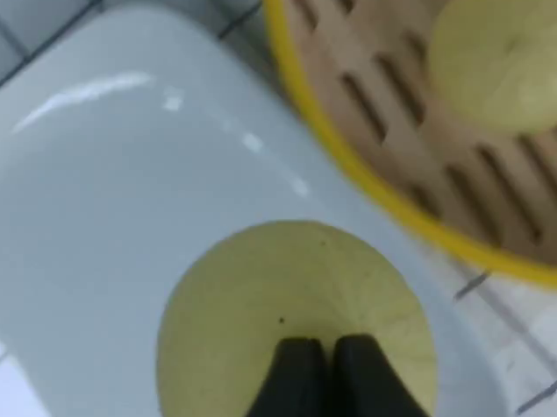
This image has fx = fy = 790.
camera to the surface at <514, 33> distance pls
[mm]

245 mm or so.

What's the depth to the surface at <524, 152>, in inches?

Depth: 11.0 in.

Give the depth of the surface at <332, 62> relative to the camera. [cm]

The depth is 29.3 cm.

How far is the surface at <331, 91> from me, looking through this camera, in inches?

I'd estimate 11.5 in.

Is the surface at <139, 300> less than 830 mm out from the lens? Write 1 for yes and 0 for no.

1

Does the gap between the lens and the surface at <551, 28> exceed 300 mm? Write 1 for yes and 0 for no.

0

